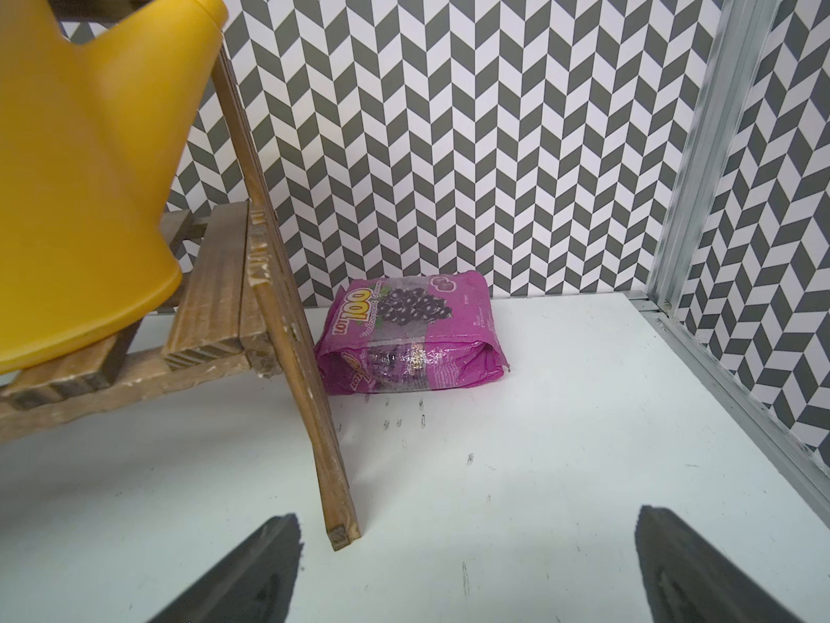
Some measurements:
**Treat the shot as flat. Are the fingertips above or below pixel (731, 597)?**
above

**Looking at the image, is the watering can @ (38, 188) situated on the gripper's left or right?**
left

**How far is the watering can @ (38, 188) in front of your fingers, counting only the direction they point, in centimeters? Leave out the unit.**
4

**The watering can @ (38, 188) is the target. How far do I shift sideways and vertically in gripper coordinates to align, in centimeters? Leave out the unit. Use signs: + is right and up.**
[-12, 8]

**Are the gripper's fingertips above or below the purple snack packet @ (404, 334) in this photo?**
below

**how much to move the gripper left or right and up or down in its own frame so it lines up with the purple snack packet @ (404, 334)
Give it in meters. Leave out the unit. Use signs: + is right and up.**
[-0.04, -0.06]

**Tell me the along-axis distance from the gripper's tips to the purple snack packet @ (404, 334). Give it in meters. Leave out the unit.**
0.21

